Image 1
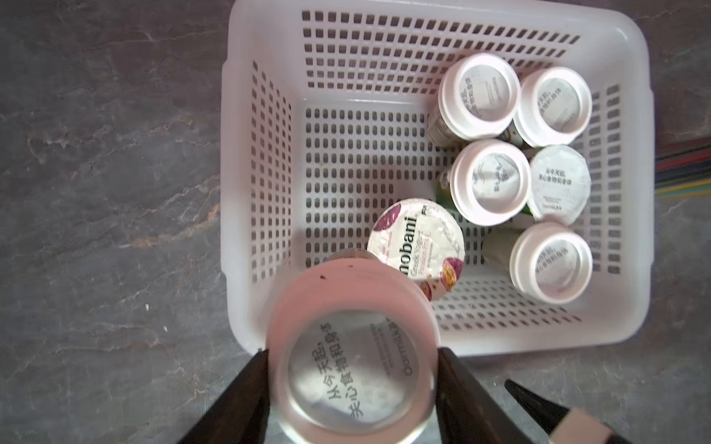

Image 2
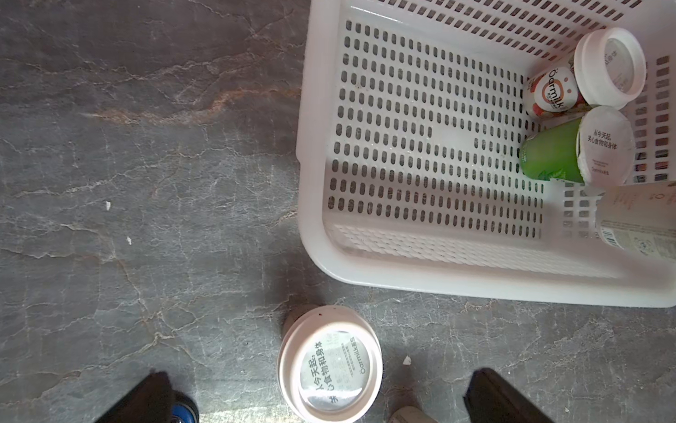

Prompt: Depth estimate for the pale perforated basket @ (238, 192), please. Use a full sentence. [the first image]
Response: The distance from the camera to the pale perforated basket @ (238, 192) is 0.178 m.

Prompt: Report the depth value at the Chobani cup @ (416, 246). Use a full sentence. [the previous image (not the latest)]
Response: The Chobani cup @ (416, 246) appears at a camera distance of 0.238 m.

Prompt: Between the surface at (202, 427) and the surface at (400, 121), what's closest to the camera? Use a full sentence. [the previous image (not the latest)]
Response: Checking the surface at (202, 427) against the surface at (400, 121), the one with less depth is the surface at (202, 427).

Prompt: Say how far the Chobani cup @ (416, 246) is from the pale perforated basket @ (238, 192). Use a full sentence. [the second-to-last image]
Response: The real-world distance between the Chobani cup @ (416, 246) and the pale perforated basket @ (238, 192) is approximately 0.160 m.

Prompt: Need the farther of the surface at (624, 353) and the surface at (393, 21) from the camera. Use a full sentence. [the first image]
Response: Out of the surface at (624, 353) and the surface at (393, 21), the one further from the camera is the surface at (624, 353).

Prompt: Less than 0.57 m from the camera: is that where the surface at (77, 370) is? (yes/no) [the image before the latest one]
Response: Yes

